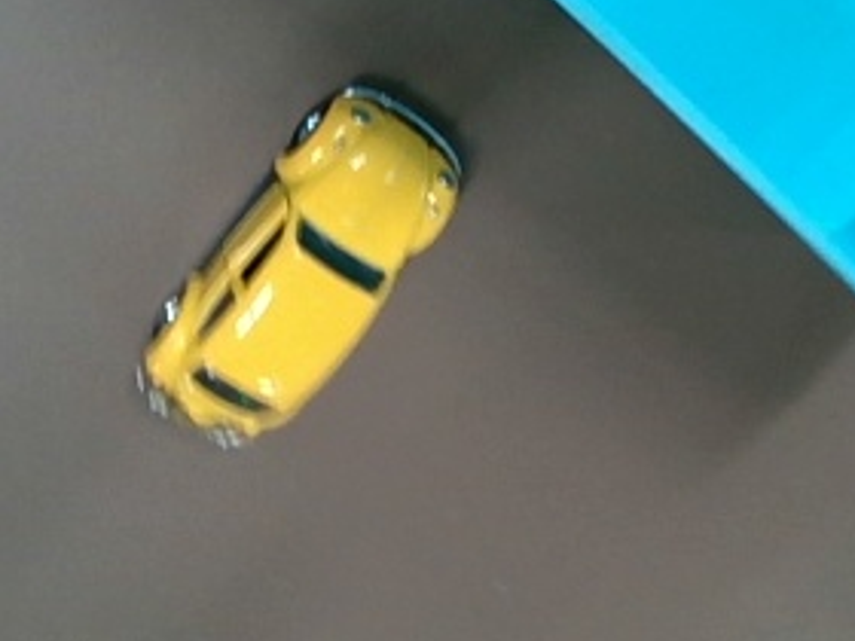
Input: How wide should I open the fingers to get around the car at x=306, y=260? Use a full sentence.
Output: The car at x=306, y=260 is approximately 0.047 m in width.
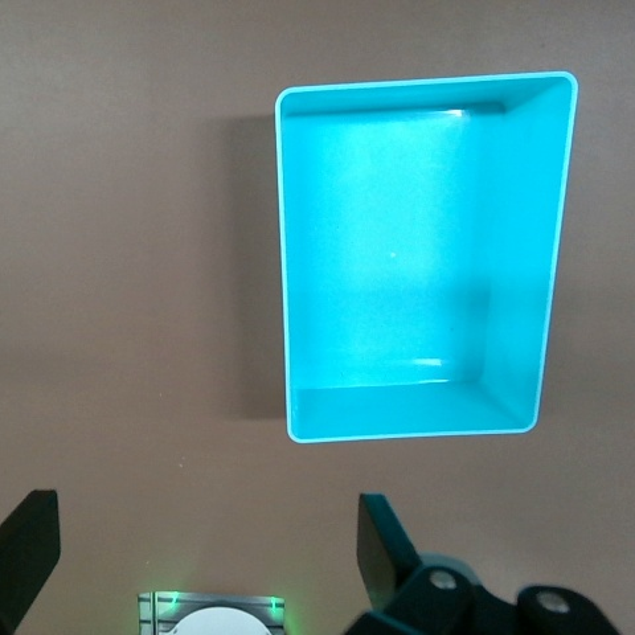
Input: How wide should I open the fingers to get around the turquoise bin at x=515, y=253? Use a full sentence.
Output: The turquoise bin at x=515, y=253 is approximately 0.258 m in width.
